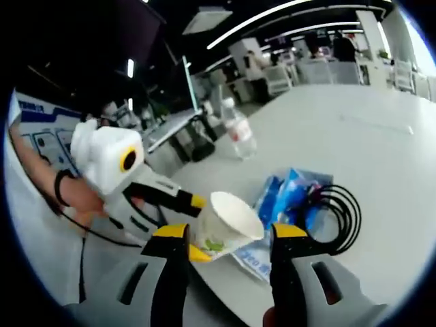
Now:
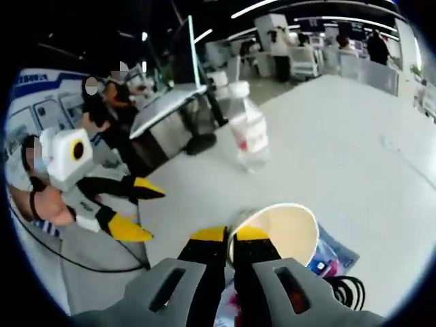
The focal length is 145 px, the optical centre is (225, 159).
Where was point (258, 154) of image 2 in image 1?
[247, 143]
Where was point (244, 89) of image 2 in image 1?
[231, 102]
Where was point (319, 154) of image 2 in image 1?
[291, 138]
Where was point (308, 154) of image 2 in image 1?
[283, 140]
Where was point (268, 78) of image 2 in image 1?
[249, 102]
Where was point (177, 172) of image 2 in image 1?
[188, 174]
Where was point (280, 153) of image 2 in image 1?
[263, 144]
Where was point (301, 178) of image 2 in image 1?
[280, 154]
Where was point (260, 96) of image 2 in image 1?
hidden
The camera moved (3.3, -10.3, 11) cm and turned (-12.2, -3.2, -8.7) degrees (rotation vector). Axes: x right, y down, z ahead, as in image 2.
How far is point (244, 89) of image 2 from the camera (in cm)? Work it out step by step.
Same point in image 1: (231, 102)
Lens distortion: too large to triangulate
Depth by eye ≈ 18.7 cm
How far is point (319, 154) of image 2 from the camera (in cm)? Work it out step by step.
Same point in image 1: (291, 138)
Lens distortion: too large to triangulate
Depth by eye ≈ 26.3 cm
